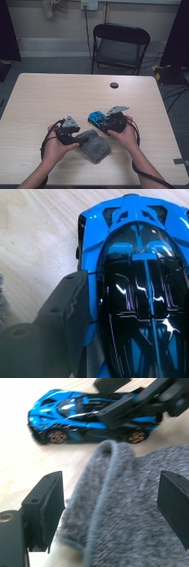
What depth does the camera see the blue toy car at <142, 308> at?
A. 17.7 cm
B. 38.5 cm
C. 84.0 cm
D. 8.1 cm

D

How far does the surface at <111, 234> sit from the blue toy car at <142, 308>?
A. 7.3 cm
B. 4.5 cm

B

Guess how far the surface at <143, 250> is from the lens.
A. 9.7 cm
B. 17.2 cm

A

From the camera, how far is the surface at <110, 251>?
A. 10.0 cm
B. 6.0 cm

A

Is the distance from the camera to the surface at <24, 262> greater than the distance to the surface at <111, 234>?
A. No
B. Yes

B

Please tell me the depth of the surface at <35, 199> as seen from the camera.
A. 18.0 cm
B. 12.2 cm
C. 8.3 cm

A

